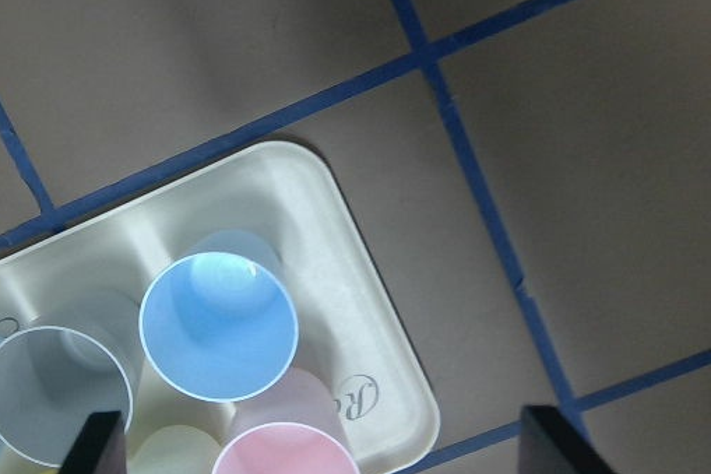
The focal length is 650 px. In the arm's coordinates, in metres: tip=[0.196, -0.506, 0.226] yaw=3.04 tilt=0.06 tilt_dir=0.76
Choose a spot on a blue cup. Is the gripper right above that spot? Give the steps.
Blue cup: at (218, 325)
Where the gripper would land: (305, 227)
Gap right in the image ≈ -0.052 m
Gap up in the image ≈ -0.055 m
Image right, in the arm's axes = (cos(yaw), sin(yaw)) = (cos(3.04), sin(3.04)) = (-0.995, 0.101)
Image up, in the arm's axes = (-sin(yaw), cos(yaw)) = (-0.101, -0.995)
Move = gap right × image right + gap up × image up = -0.052 × (-0.995, 0.101) + (-0.055) × (-0.101, -0.995) = (0.057, 0.049) m
Goal = tip + move = (0.196, -0.506) + (0.057, 0.049) = (0.253, -0.457) m
Length of the move = √(0.057² + 0.049²) = 0.075 m
Lined up (within 0.02 m)? 0.075 ≥ 0.02, so no
